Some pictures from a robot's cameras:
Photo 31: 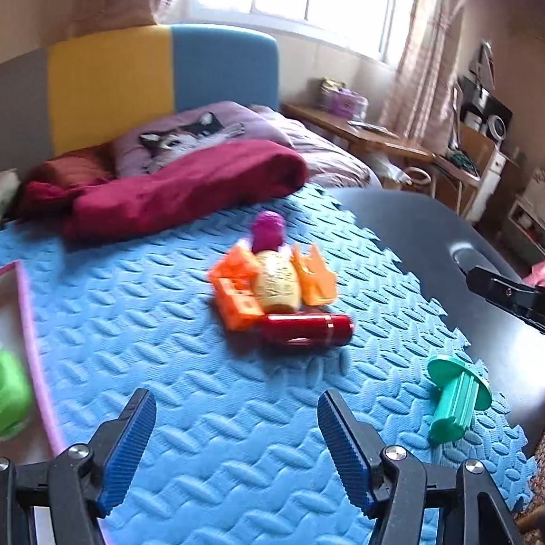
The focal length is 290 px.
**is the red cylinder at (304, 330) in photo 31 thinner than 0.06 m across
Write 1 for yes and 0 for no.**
1

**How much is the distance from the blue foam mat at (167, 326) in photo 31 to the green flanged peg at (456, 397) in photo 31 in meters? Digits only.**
0.232

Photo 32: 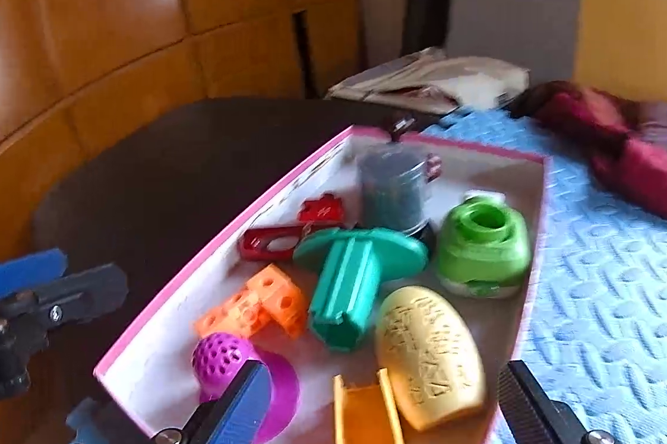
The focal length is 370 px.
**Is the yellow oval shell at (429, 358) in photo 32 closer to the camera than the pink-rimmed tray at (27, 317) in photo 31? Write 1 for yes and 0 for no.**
1

